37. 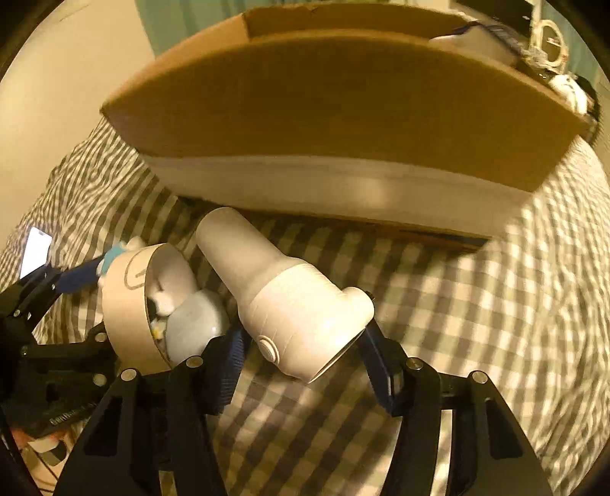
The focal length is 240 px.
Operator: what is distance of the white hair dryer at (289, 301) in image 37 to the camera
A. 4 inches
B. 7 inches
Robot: A.
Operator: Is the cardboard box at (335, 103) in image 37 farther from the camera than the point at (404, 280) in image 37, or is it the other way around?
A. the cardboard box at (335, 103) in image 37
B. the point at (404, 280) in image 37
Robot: B.
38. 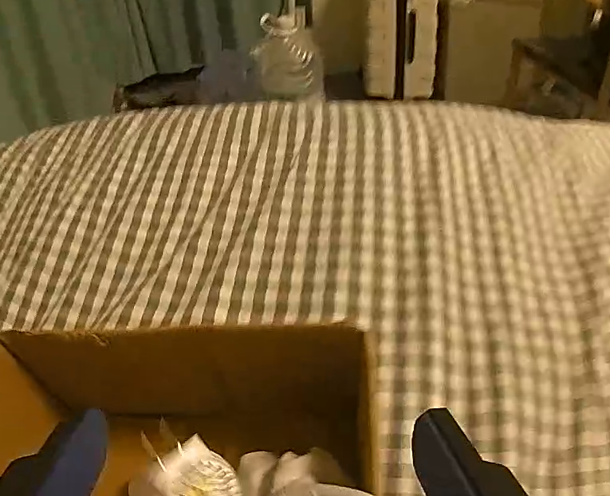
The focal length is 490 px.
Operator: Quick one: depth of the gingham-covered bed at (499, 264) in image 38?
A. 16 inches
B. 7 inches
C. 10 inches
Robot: A.
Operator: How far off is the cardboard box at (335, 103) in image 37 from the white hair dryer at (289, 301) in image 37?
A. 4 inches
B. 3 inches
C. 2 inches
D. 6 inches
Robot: B.
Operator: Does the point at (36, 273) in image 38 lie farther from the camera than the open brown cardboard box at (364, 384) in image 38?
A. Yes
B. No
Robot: A.
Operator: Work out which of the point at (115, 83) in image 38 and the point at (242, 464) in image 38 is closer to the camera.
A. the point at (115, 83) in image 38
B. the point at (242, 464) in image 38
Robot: B.
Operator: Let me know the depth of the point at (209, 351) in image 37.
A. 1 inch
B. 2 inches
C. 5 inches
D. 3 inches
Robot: D.
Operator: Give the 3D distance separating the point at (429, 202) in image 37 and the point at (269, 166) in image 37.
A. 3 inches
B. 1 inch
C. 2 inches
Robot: A.
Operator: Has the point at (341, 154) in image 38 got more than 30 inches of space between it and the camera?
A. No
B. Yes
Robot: A.
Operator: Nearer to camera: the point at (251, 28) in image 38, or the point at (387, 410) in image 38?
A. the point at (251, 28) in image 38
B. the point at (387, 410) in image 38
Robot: B.
